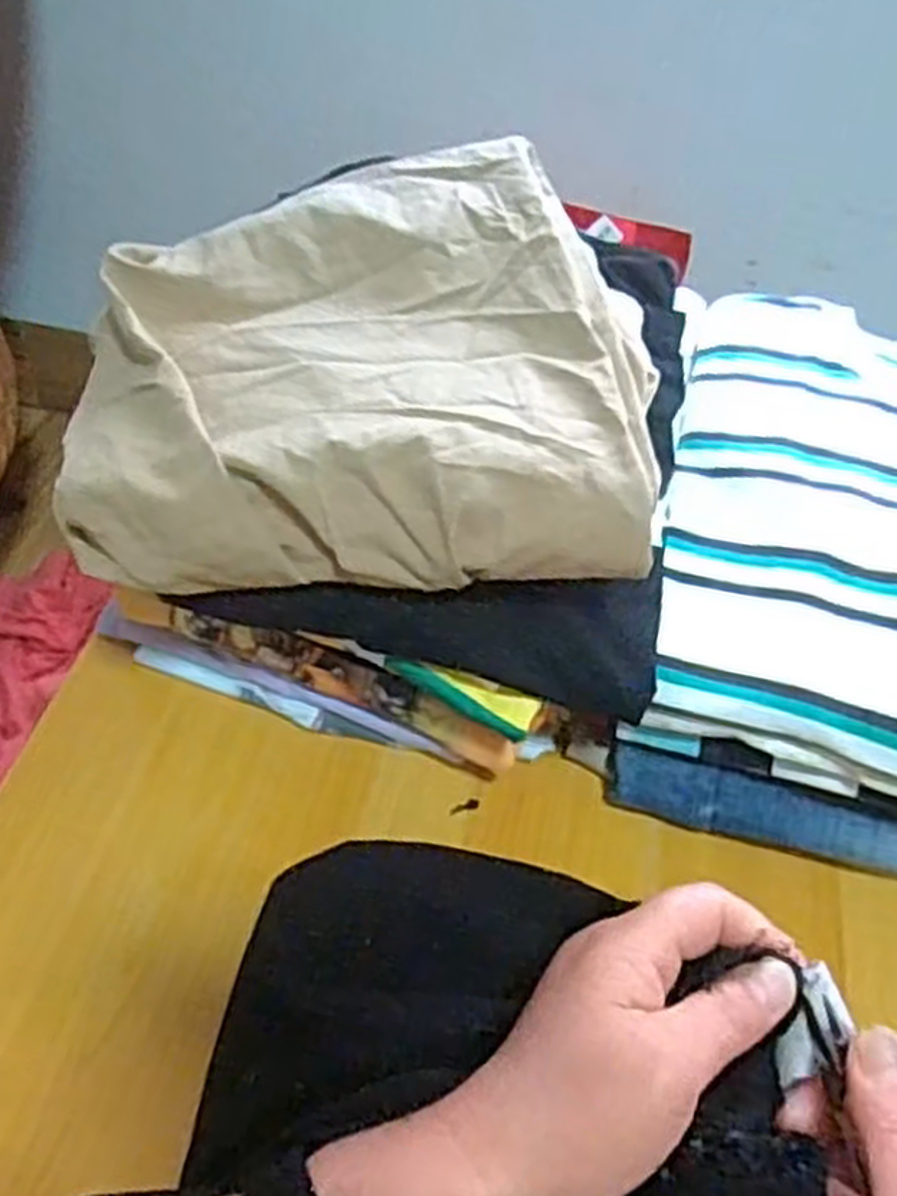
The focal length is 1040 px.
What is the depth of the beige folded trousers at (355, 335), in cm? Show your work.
Endpoints: (56, 476), (662, 476)
Physical span ≈ 25.9 cm
Span in pixels = 662 − 56 = 606 px
Distance = focal length × physical span ÷ span in pixels = 1040 × 25.9 ÷ 606 = 44.4 cm
